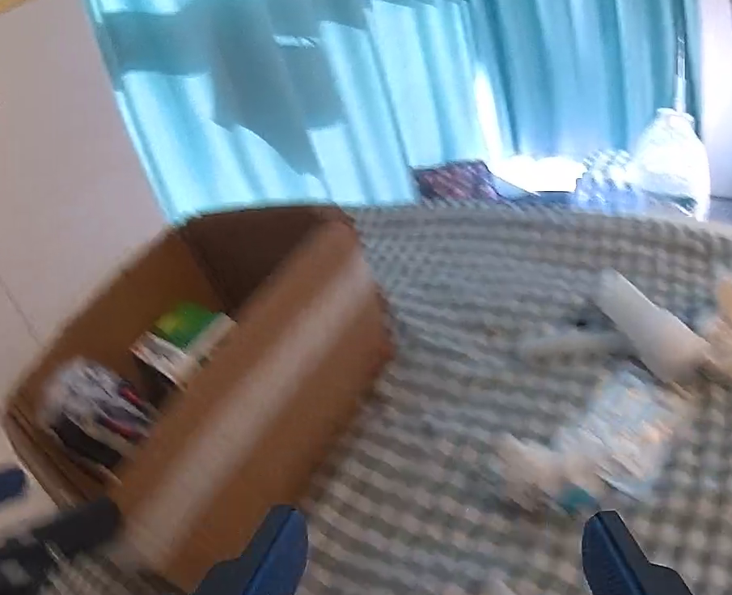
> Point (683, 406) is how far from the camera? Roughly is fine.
About 29 centimetres.
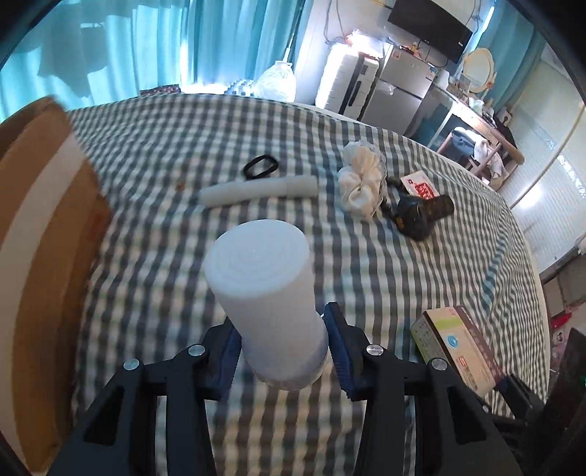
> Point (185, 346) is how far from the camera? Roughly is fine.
About 16 centimetres.
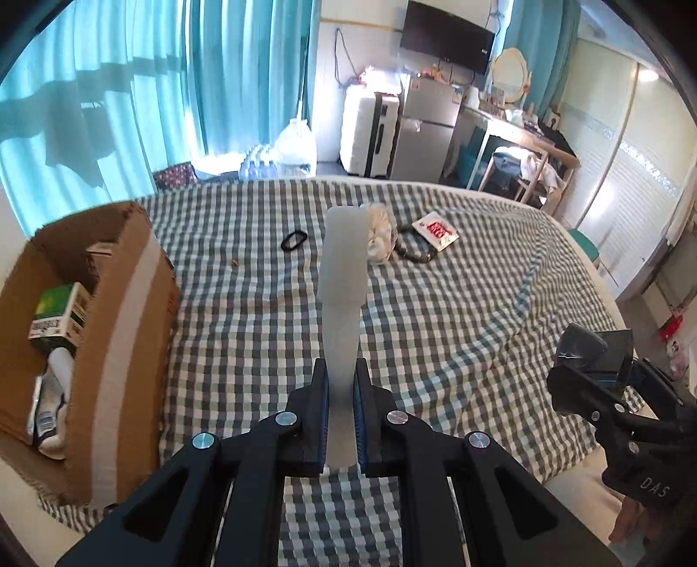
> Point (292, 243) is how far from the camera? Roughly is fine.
About 38 centimetres.
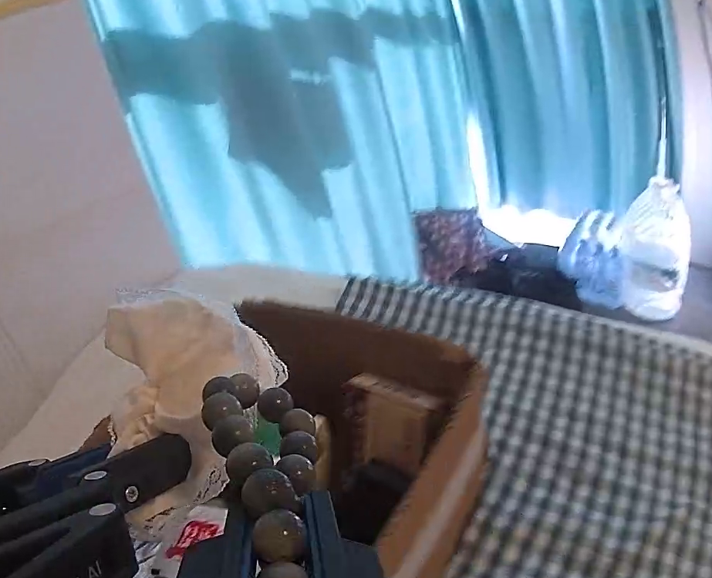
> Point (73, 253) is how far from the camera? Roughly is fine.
About 63 centimetres.
